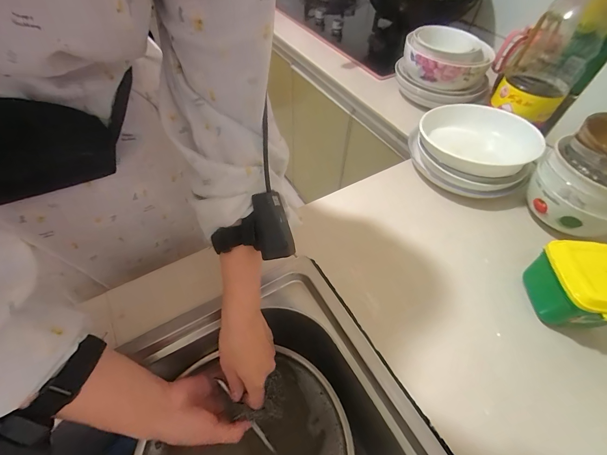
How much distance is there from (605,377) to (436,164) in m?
0.368

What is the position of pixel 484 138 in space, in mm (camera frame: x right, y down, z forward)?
(355, -175, 572)

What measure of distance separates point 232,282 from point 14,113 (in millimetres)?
283

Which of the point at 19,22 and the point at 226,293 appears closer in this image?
the point at 19,22

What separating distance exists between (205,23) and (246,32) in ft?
0.103

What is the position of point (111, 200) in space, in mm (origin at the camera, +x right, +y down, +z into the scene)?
(-240, -33, 364)

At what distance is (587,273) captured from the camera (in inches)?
13.53

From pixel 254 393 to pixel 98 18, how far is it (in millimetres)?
382

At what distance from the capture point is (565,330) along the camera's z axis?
1.277 ft

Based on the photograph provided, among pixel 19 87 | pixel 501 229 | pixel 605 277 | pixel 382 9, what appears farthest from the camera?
pixel 382 9

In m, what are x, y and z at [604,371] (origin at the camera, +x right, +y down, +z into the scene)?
(0.380, 0.181, 0.367)

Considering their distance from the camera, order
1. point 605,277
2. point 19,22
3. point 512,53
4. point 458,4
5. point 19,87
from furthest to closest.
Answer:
1. point 458,4
2. point 512,53
3. point 605,277
4. point 19,87
5. point 19,22

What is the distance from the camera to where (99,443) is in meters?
0.409

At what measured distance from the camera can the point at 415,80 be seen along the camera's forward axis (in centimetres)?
67.4

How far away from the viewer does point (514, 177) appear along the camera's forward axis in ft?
1.545

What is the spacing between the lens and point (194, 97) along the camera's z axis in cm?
27.8

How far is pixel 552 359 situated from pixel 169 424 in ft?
1.538

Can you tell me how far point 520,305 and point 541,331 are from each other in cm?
3.8

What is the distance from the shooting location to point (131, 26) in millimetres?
224

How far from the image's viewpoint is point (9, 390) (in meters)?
0.228

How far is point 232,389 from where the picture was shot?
1.203ft

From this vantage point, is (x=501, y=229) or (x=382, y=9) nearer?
(x=501, y=229)

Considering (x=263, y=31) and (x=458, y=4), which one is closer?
(x=263, y=31)
